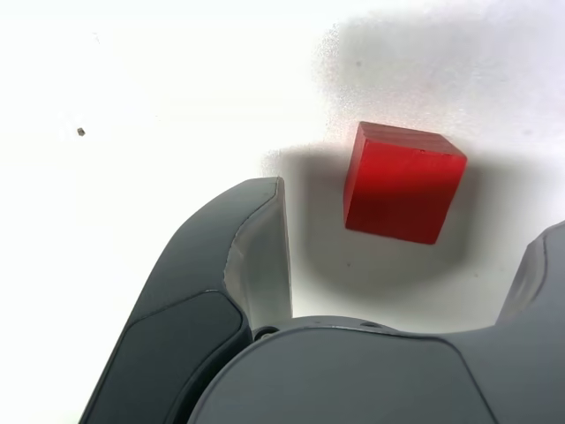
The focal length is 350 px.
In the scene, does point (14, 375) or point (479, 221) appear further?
point (14, 375)

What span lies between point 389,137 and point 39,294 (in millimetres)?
275

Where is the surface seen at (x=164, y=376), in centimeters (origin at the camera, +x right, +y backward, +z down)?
(-2.0, -6.0, 2.9)

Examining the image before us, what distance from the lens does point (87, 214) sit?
0.220 m

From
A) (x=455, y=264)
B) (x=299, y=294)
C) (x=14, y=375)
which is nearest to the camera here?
(x=455, y=264)

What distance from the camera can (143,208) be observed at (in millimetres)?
211

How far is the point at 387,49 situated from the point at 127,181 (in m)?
0.158

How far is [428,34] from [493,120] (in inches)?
1.98

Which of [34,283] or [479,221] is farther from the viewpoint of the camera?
[34,283]

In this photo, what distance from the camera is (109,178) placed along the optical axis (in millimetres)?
206

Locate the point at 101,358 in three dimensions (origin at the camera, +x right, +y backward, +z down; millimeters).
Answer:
(-147, -283, 121)

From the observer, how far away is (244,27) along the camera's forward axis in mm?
158

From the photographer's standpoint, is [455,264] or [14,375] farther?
[14,375]

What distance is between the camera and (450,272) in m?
0.197

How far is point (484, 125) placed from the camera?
16.0 cm

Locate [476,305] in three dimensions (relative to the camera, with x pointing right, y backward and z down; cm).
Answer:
(11.7, -20.4, 5.5)

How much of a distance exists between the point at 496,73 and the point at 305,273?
141mm

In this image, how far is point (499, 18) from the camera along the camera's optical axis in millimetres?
141

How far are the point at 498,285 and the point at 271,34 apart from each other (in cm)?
18.3

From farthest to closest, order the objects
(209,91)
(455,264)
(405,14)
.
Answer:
(455,264) > (209,91) > (405,14)

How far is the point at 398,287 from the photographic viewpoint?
8.16 inches

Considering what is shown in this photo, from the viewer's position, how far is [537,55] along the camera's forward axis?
14.5 cm

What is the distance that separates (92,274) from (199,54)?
0.171 m
